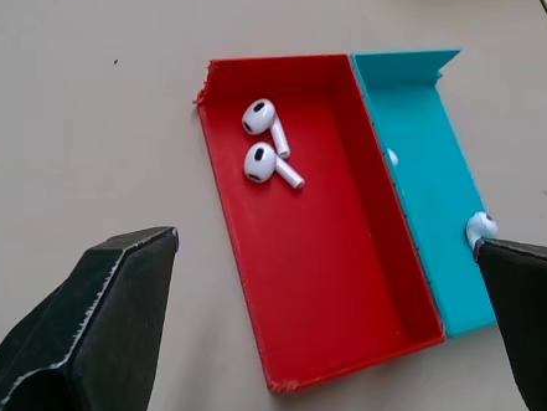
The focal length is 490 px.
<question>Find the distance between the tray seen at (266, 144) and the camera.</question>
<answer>23.7 cm</answer>
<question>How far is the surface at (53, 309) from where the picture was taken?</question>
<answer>6.5 cm</answer>
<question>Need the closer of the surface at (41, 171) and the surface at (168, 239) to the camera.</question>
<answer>The surface at (168, 239)</answer>
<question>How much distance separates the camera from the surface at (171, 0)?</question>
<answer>27.3 cm</answer>
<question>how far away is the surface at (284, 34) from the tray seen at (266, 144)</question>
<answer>8.5 cm</answer>
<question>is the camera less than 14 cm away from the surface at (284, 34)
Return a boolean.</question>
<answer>False</answer>
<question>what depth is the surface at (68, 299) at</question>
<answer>6.7 cm</answer>
